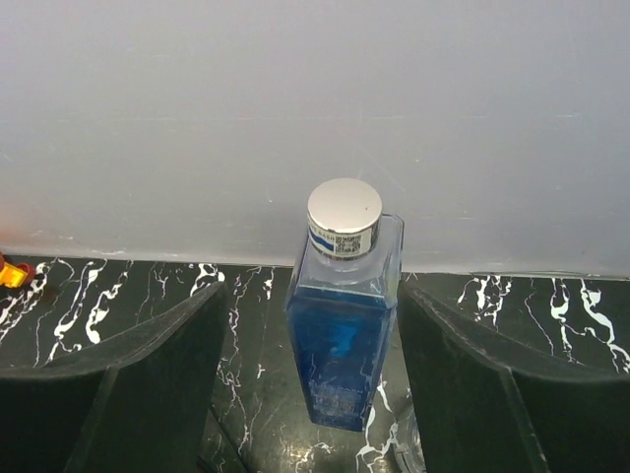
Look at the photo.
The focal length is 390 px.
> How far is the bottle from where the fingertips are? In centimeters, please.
1.2
